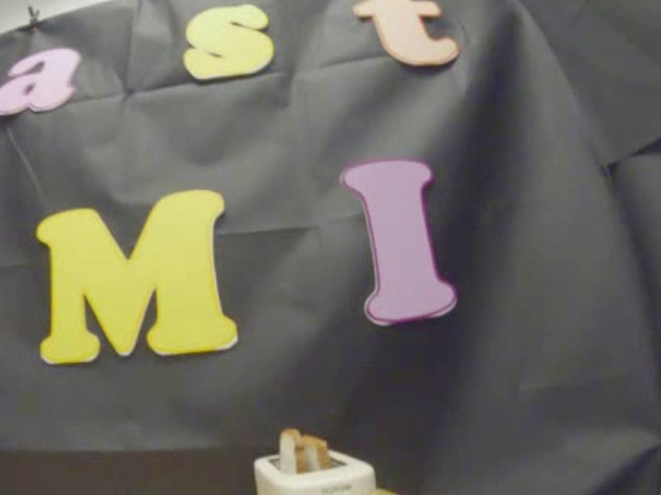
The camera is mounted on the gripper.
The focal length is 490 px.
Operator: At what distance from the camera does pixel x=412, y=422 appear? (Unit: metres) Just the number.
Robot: 0.725
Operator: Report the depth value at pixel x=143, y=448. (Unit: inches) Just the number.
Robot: 26.1
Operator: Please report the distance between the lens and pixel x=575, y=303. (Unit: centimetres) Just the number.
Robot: 75.7
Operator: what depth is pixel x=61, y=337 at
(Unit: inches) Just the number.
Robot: 28.5
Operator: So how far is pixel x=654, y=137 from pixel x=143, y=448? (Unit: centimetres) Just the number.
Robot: 106.6
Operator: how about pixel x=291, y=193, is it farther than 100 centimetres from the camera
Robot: nope
